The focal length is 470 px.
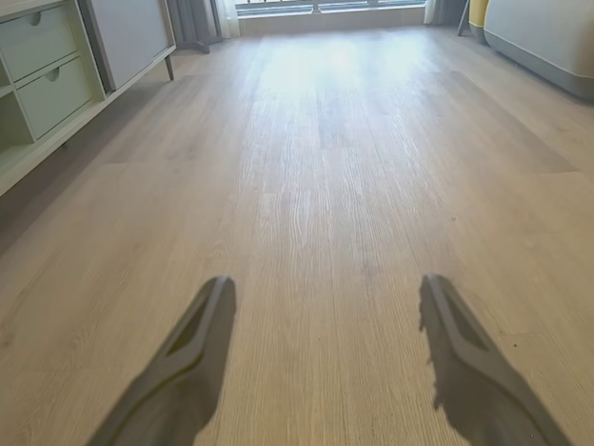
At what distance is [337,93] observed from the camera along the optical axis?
2.16 m

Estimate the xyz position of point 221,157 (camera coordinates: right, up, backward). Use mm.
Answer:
(-258, 223, -1634)

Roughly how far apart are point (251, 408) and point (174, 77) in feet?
7.77

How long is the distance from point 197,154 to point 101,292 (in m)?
0.74

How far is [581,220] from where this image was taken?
1.07 meters

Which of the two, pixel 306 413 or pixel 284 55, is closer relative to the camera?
pixel 306 413

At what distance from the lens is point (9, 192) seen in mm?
1564

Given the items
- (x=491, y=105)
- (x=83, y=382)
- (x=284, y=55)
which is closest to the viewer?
(x=83, y=382)

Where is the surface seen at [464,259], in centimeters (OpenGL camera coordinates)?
(36.6, -8.1, -99.7)

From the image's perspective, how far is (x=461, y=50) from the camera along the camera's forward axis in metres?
2.67

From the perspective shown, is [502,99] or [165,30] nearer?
[502,99]

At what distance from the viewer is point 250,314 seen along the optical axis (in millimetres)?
932

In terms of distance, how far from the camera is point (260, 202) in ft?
4.37

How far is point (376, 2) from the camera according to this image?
3810 millimetres

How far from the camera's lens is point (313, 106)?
2037 millimetres

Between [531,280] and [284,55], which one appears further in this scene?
[284,55]

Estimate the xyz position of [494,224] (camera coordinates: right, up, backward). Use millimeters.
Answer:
(482, -3, -1105)

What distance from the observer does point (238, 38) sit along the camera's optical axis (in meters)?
3.69

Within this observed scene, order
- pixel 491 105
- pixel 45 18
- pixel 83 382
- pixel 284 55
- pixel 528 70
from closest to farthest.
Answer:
1. pixel 83 382
2. pixel 45 18
3. pixel 491 105
4. pixel 528 70
5. pixel 284 55

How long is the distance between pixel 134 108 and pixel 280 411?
1.88 m

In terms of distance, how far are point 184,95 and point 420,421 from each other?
208.2 cm

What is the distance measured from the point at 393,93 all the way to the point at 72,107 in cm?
127.5

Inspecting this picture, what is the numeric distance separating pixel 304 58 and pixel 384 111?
1.16 meters
